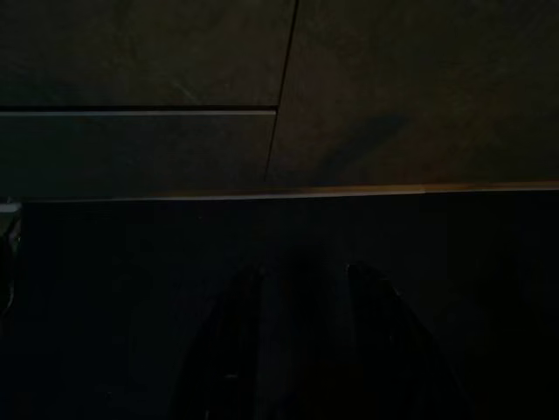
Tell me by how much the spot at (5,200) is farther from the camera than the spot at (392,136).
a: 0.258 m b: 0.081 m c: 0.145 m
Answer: c: 0.145 m
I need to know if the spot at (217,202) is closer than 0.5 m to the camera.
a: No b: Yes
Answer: a: No
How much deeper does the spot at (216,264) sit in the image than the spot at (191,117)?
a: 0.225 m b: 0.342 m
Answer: a: 0.225 m
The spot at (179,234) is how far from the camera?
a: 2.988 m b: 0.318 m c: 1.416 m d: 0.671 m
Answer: d: 0.671 m
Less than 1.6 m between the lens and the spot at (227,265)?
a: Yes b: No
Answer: a: Yes
